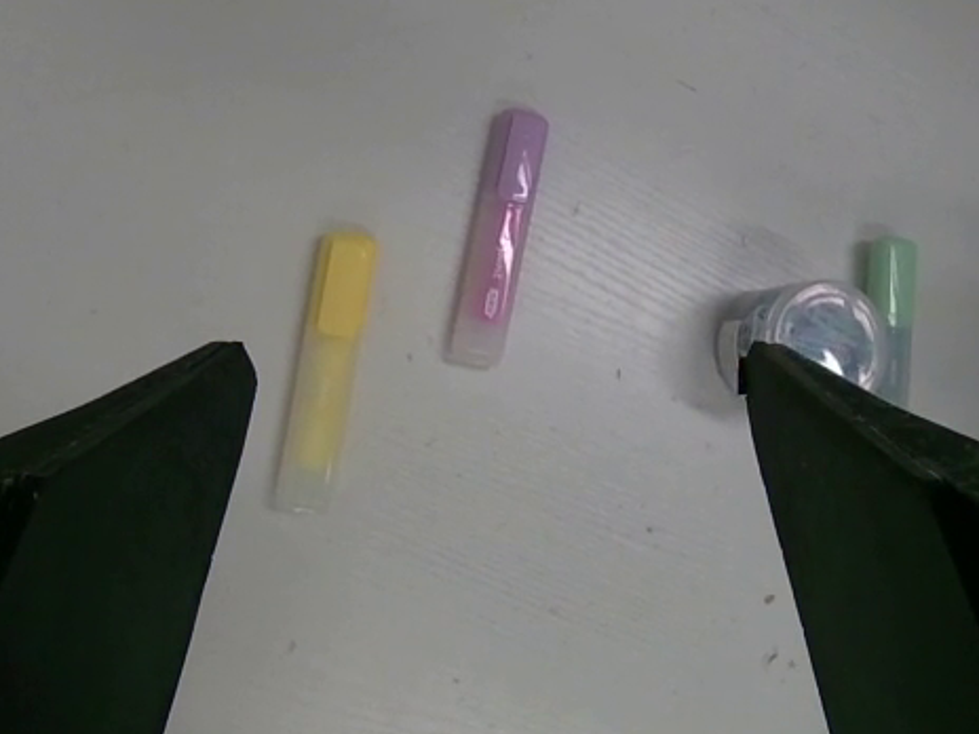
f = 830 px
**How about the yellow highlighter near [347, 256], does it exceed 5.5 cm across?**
no

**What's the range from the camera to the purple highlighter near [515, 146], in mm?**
373 mm

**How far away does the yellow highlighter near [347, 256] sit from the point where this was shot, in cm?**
34.9 cm

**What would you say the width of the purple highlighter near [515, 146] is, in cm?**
2.4 cm

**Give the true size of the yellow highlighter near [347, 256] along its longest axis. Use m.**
0.118 m

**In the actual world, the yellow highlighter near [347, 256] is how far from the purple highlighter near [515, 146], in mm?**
90 mm

